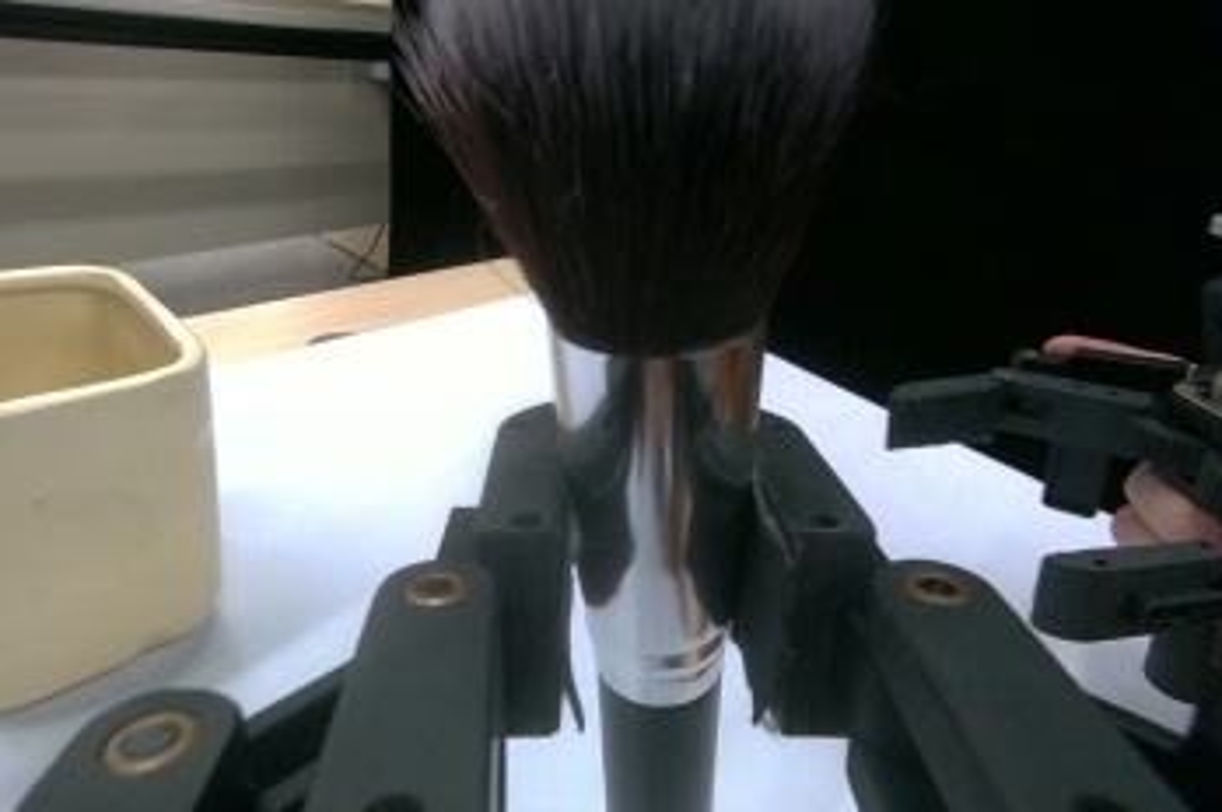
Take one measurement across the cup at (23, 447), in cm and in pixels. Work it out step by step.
Actual span: about 13.1 cm
Endpoints: (7, 274), (48, 699)
Span in the image = sqrt((48 - 7)^2 + (699 - 274)^2) = 427 px
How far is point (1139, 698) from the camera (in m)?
0.322
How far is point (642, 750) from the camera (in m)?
0.106
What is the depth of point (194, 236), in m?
1.500
